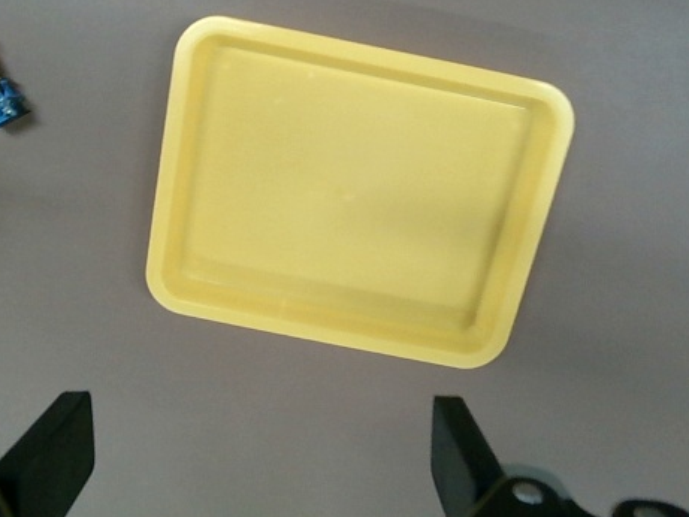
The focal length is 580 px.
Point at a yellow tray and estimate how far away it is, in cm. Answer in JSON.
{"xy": [354, 193], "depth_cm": 52.3}
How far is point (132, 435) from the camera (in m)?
0.59
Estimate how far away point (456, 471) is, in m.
0.12
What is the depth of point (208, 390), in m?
0.58
